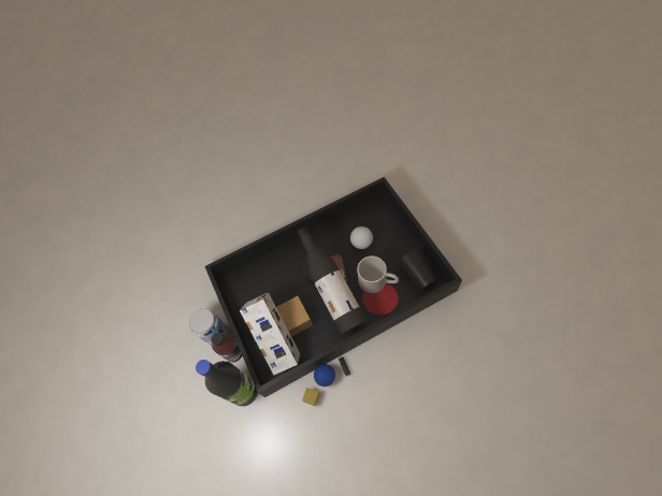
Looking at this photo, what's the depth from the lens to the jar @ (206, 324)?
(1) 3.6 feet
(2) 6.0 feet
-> (1) 3.6 feet
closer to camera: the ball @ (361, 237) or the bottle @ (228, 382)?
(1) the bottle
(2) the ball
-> (1) the bottle
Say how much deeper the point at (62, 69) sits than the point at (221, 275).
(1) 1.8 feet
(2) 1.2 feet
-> (1) 1.8 feet
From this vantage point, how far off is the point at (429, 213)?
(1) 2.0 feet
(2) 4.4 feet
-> (2) 4.4 feet
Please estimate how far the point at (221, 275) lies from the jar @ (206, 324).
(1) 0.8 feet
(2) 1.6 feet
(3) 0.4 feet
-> (1) 0.8 feet
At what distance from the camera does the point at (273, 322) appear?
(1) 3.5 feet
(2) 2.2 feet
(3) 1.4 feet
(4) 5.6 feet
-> (1) 3.5 feet
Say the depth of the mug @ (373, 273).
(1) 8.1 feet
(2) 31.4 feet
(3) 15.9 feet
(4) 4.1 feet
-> (4) 4.1 feet
